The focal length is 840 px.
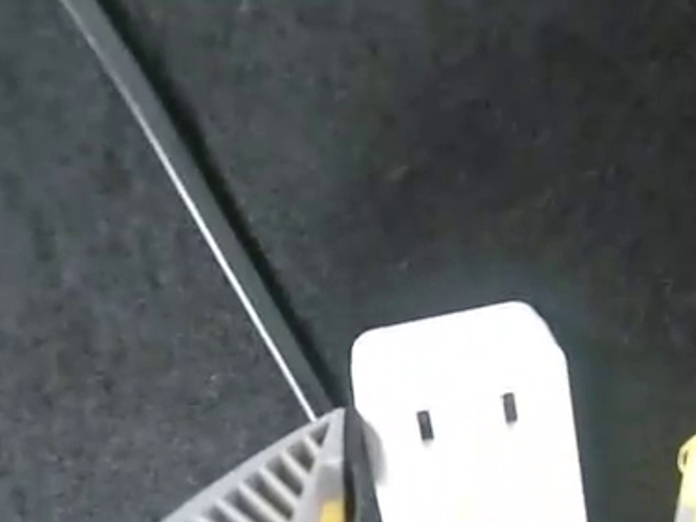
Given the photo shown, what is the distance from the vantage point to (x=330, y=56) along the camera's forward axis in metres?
0.127

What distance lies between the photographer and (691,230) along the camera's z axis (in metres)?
0.133

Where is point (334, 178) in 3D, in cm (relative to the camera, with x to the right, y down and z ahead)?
(-0.2, -1.3, 13.1)

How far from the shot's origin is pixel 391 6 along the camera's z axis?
4.95 inches

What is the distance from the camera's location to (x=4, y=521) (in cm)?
14.3

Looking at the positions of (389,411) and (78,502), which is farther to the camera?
(78,502)

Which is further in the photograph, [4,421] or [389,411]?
[4,421]

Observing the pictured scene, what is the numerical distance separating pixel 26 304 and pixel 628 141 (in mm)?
97

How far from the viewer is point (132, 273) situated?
0.440 feet

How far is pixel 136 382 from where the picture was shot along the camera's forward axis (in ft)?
0.453

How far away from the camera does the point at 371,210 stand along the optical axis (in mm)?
132

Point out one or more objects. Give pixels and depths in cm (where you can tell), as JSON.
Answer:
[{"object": "thin black cable", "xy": [154, 132]}, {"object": "white outlet socket", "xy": [467, 472], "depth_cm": 11.8}]

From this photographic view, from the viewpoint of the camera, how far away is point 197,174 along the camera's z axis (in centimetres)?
13.1

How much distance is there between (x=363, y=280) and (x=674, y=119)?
0.054 meters

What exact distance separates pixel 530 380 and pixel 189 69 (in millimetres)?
67

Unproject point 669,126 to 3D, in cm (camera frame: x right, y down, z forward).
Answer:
(5.0, -2.1, 12.9)
